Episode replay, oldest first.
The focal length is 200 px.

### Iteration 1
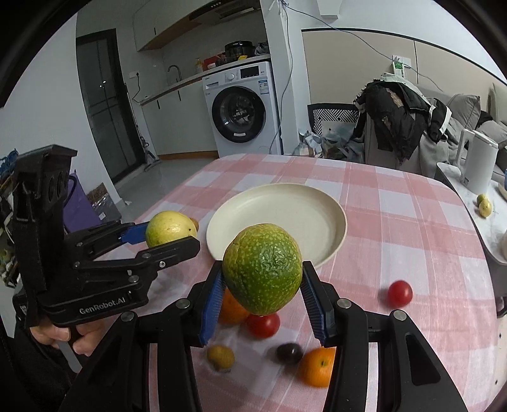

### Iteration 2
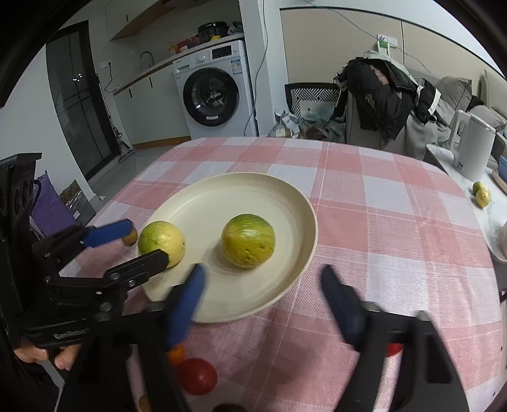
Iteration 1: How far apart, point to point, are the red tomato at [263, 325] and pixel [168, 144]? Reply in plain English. About 2493 mm apart.
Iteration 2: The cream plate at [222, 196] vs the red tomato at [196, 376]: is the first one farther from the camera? Yes
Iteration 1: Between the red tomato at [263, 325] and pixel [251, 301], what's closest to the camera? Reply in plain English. Pixel [251, 301] is nearer.
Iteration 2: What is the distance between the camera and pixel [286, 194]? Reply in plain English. I'd estimate 228 mm.
